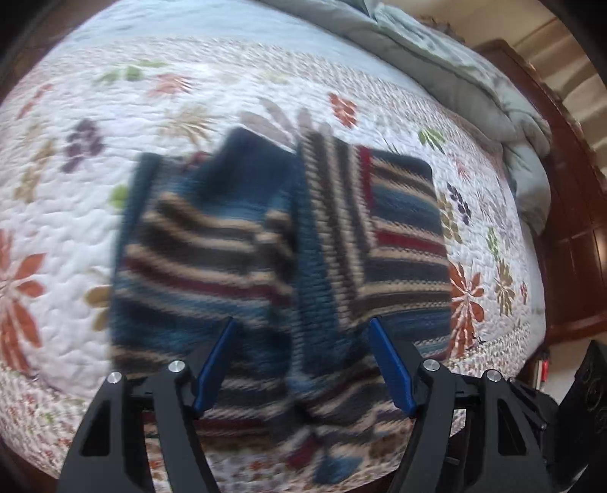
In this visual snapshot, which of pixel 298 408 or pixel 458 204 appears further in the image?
pixel 458 204

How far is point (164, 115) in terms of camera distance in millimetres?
205

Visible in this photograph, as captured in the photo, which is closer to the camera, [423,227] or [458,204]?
[423,227]

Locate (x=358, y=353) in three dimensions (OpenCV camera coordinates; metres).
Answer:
(0.035, 0.061, 0.136)

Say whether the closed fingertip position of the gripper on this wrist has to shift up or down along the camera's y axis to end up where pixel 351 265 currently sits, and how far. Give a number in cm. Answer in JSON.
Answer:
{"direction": "up", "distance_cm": 3.0}

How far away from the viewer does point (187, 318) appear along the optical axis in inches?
5.60

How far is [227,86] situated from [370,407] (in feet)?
1.33

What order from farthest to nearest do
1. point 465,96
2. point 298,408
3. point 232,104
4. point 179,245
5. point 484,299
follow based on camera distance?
point 465,96 → point 484,299 → point 232,104 → point 179,245 → point 298,408

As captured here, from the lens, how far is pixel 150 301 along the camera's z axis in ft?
0.43

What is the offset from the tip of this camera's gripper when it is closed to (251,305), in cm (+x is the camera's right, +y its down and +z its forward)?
(-3.5, -0.2, 2.4)

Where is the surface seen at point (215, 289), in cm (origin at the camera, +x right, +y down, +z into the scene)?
(-6.1, 2.2, 15.4)

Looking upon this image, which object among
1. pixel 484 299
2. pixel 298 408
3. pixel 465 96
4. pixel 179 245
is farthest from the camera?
pixel 465 96

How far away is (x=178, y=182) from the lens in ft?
0.51

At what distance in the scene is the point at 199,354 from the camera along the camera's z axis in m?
0.08

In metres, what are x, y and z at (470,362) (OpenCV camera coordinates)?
(0.277, 0.173, 0.281)

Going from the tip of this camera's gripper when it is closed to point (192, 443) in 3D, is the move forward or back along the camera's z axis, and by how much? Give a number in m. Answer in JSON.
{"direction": "back", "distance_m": 0.090}

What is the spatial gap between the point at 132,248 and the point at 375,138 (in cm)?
36.0

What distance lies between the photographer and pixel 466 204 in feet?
1.23

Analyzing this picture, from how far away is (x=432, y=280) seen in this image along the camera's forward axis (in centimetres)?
17.2

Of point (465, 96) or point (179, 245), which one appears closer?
point (179, 245)

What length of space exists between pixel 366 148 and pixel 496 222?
1.610 feet

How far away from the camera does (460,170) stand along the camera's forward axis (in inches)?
16.34

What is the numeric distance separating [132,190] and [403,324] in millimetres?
246

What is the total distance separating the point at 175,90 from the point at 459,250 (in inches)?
19.50

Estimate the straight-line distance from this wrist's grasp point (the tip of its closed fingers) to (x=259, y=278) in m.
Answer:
0.05

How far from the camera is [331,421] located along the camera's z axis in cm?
12.3

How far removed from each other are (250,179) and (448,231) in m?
0.31
